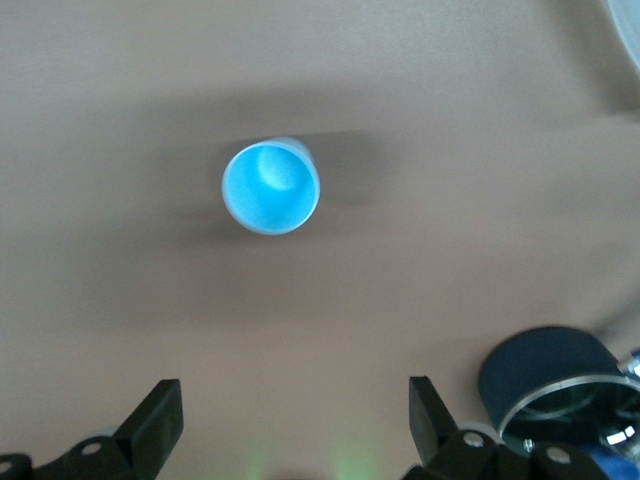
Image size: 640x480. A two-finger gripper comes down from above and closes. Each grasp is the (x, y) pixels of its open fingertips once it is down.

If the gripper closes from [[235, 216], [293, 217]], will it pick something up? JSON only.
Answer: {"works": false, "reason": "finger_hits_object"}

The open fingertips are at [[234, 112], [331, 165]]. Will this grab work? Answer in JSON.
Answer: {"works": false, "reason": "slips"}

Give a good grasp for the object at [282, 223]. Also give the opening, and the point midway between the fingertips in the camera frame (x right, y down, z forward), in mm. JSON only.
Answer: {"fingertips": [[224, 161], [317, 212]], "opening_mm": 90, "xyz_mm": [-44, -47, 334]}

